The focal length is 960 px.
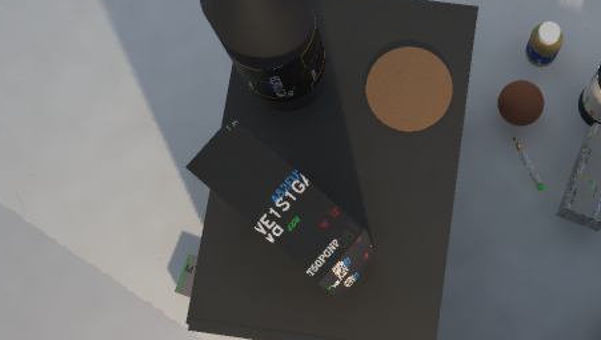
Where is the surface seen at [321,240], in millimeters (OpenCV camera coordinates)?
(17, 56, 768)

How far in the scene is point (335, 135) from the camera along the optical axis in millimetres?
1003

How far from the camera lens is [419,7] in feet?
3.341

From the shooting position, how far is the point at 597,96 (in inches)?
50.07

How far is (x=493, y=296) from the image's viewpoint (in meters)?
1.358

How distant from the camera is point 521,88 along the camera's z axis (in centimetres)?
134.4

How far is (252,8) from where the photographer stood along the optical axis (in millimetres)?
759

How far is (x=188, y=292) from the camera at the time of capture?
4.496ft

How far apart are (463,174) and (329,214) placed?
2.165 ft

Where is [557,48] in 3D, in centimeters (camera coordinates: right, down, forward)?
(36.6, -17.3, 134.5)

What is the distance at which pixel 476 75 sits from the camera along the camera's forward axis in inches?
55.91

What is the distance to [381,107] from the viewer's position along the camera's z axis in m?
0.999

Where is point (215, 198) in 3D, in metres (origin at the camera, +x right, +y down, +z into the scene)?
(-0.087, 0.029, 1.005)
